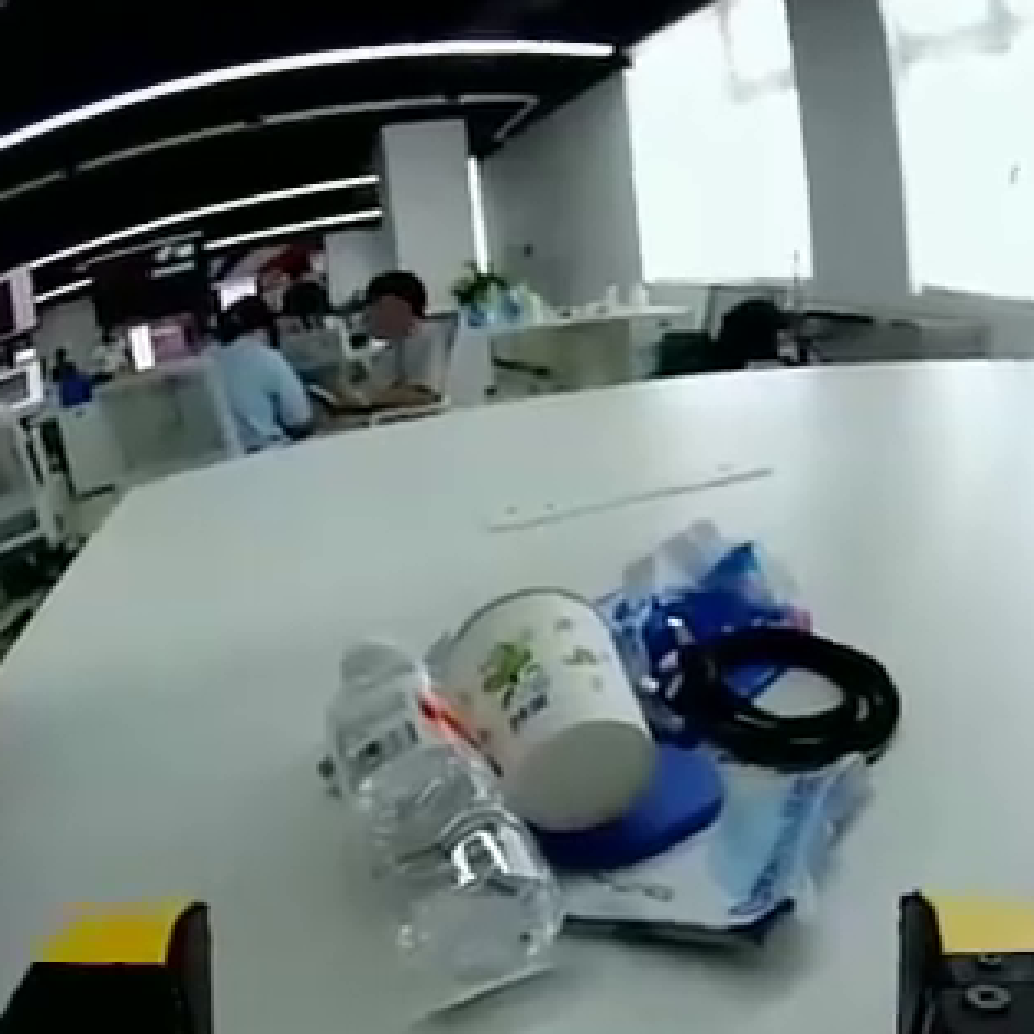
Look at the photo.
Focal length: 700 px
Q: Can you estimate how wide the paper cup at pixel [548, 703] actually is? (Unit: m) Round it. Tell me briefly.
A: The paper cup at pixel [548, 703]: about 0.06 metres.
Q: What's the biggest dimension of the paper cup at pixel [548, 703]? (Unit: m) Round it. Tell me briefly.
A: Maybe 0.10 metres.
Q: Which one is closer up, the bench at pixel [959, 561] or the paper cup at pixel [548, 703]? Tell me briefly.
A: It's the paper cup.
